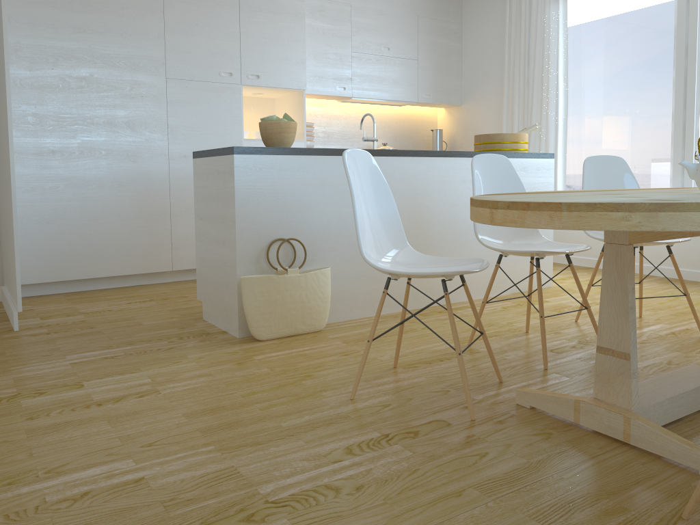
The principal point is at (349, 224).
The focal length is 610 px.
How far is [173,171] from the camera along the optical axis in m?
4.59

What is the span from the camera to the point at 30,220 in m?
4.08

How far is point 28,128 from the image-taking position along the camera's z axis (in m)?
4.04

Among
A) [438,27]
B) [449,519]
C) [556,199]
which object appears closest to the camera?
[449,519]

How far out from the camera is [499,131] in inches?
237

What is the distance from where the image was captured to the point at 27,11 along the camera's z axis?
157 inches

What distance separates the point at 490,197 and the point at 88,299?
322 centimetres

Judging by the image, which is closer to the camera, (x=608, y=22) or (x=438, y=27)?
(x=608, y=22)

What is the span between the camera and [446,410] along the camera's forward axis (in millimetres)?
2051

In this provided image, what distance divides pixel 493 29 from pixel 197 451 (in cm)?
532

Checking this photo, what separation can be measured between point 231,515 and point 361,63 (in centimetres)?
483

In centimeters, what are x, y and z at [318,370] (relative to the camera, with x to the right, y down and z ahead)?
(-13, 60, 249)

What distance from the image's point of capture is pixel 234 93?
4.82 metres

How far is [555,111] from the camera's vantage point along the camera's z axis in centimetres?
541

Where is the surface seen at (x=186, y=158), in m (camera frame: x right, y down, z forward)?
(-1.25, -0.51, 4.64)

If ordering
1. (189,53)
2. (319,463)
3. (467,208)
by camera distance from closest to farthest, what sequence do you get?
(319,463) < (467,208) < (189,53)

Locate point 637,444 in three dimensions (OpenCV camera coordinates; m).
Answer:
(0.82, 0.63, 1.73)

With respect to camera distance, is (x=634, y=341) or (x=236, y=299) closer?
(x=634, y=341)

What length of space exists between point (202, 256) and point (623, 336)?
90.3 inches

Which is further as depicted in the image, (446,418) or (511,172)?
(511,172)

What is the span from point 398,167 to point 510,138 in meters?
1.08

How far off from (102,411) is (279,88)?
3486 mm

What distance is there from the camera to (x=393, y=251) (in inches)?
93.3
